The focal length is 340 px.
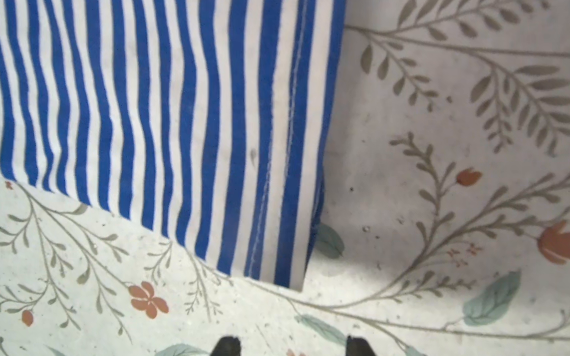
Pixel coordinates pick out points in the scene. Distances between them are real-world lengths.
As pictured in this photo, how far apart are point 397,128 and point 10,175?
159 mm

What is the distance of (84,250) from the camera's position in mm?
152

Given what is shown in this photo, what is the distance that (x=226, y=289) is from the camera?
5.40 inches

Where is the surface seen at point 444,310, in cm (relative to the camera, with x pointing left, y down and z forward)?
(-5.5, 4.2, 11.5)

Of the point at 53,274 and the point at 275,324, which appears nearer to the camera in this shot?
the point at 275,324

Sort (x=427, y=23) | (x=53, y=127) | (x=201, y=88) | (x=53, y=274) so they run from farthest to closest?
(x=53, y=274) → (x=53, y=127) → (x=201, y=88) → (x=427, y=23)

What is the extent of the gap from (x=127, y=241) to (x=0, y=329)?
0.11m

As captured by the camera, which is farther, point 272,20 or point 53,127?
point 53,127

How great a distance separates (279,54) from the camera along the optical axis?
4.05 inches

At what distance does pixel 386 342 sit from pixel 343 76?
3.60 inches

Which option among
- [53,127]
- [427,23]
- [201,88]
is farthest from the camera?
[53,127]

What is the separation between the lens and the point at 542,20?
0.08 m

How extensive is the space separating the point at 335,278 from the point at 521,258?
0.195 ft

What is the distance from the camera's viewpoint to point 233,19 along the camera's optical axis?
0.10 metres

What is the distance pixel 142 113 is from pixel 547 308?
14.9 cm

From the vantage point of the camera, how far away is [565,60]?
0.08 m

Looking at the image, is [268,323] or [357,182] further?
[268,323]

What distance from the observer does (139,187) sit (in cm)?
13.2

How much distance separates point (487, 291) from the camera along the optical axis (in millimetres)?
109

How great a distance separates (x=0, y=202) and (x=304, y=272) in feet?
0.47

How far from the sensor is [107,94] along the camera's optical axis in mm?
123

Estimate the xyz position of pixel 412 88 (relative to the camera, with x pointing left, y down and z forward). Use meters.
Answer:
(-0.037, -0.024, 0.096)

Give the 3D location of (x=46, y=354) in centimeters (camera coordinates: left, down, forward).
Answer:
(12.7, 8.7, 18.3)
